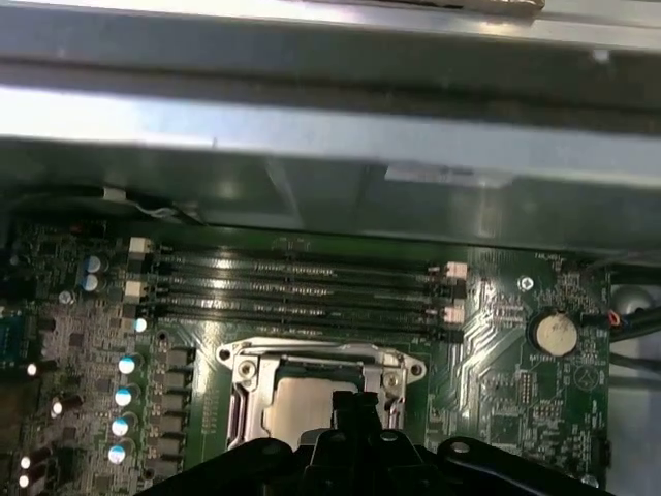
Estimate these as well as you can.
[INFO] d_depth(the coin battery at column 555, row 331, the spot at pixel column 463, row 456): 0.091 metres
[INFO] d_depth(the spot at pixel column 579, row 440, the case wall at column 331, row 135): 0.141 metres
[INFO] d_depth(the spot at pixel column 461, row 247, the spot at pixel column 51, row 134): 0.145 metres
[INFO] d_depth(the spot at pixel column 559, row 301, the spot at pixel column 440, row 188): 0.091 metres
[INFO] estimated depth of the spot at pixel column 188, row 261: 0.202 metres
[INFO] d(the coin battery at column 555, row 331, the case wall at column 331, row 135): 0.185 metres
